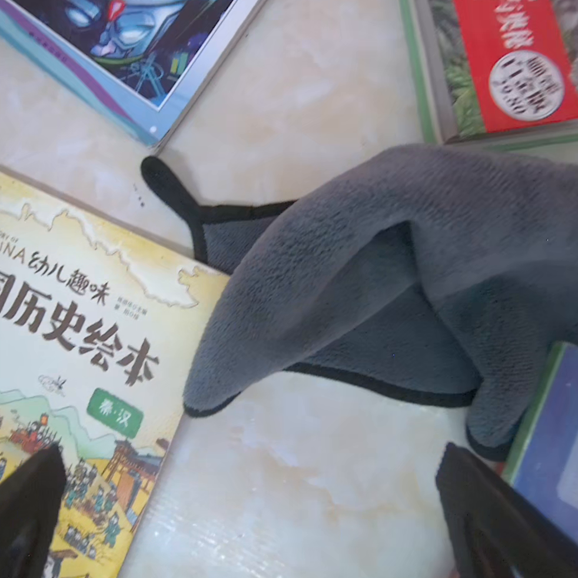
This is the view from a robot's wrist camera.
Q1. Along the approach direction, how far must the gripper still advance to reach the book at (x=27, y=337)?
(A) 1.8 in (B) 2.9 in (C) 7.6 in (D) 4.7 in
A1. (D) 4.7 in

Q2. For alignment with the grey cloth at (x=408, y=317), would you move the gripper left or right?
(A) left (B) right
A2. (B) right

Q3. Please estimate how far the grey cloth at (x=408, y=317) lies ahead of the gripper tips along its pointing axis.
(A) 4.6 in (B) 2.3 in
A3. (A) 4.6 in

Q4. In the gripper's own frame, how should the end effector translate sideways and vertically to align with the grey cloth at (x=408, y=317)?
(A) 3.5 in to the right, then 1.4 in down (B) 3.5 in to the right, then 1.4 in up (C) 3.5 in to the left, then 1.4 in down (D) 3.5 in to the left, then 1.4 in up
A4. (A) 3.5 in to the right, then 1.4 in down

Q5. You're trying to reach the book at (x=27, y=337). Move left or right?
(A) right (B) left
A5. (B) left

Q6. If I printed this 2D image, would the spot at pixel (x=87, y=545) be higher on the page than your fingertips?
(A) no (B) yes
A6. (A) no

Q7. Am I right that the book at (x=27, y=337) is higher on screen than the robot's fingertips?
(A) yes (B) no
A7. (A) yes

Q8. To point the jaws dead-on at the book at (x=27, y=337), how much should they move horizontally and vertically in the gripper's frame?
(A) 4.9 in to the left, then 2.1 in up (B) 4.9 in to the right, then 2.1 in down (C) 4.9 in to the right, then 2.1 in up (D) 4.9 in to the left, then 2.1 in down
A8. (D) 4.9 in to the left, then 2.1 in down

